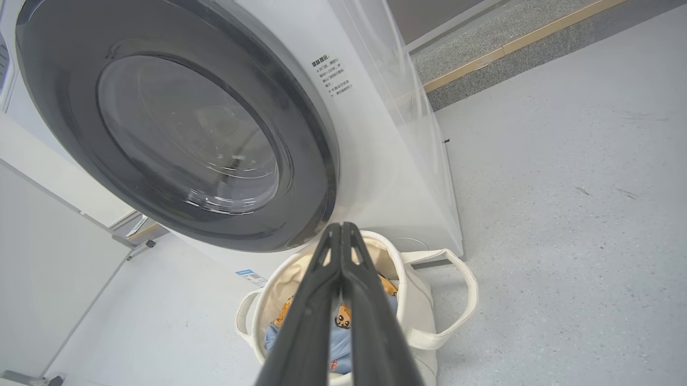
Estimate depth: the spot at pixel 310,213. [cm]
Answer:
43.6
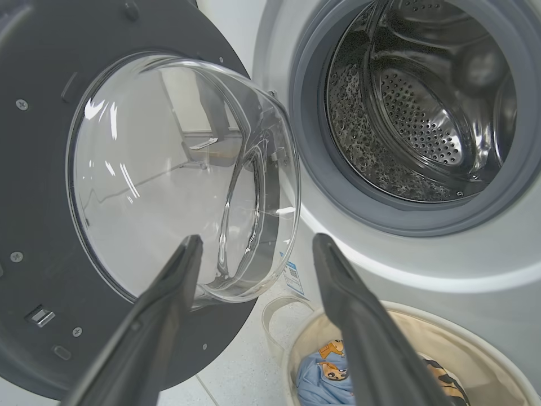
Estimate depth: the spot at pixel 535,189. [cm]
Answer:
27.3
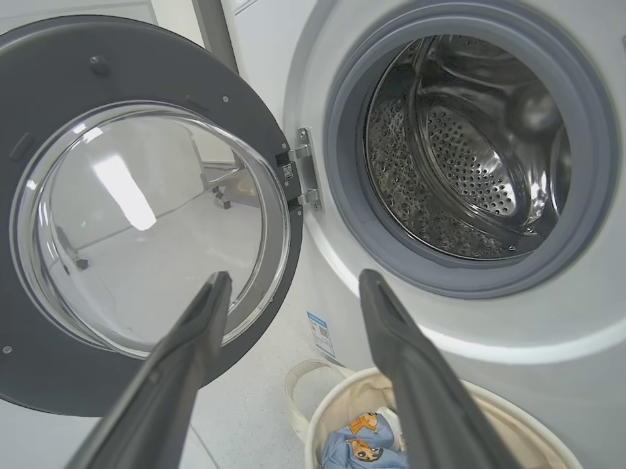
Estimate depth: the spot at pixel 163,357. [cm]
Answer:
6.8
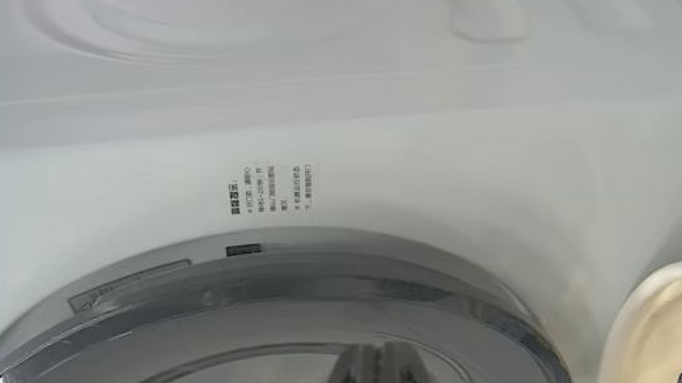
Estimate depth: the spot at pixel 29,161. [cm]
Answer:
33.4
